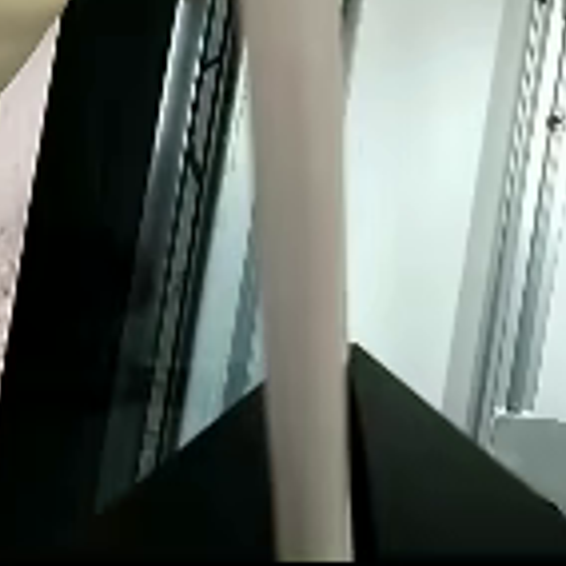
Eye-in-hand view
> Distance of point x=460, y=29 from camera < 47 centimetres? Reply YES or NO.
YES
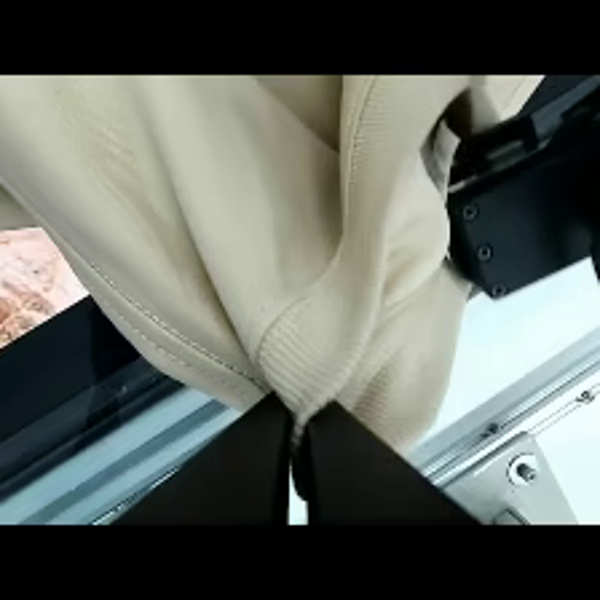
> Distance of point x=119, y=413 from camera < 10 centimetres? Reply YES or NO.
NO
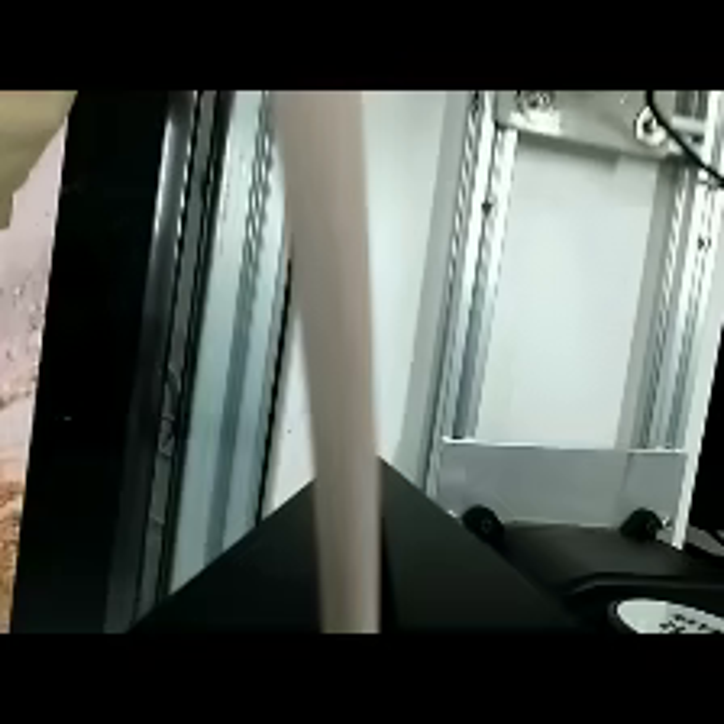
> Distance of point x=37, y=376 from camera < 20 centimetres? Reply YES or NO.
NO
